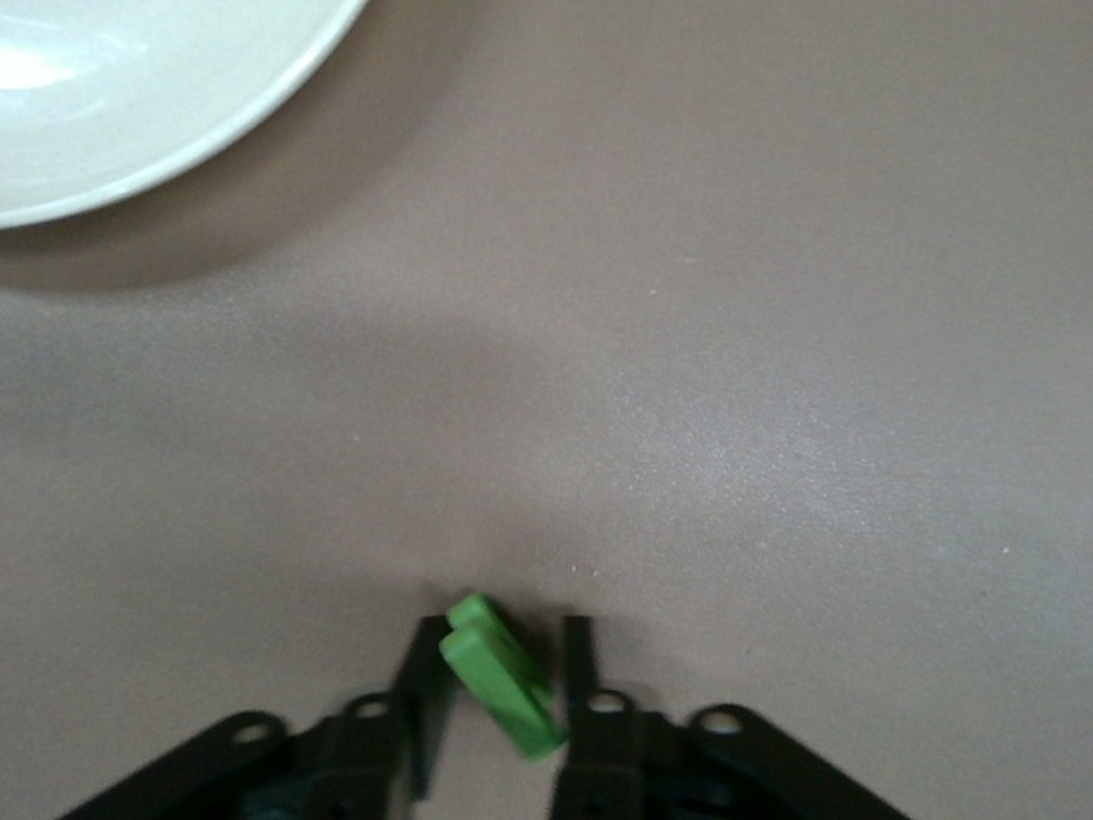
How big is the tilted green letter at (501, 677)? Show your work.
True size ~ 3.7 cm
Opposite edges: (451, 609), (554, 750)
Size in the image = sqrt((554 - 451)**2 + (750 - 609)**2) = 175 px
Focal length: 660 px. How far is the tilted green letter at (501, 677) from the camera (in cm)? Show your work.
Distance from the camera = focal length * true size / size in the image = 660 * 3.7 / 175 = 14.0 cm
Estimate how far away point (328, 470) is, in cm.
15.8
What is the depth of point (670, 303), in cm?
16.3
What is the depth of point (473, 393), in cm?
16.0
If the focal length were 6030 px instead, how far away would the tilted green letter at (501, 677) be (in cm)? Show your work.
Distance from the camera = focal length * true size / size in the image = 6030 * 3.7 / 175 = 127.5 cm
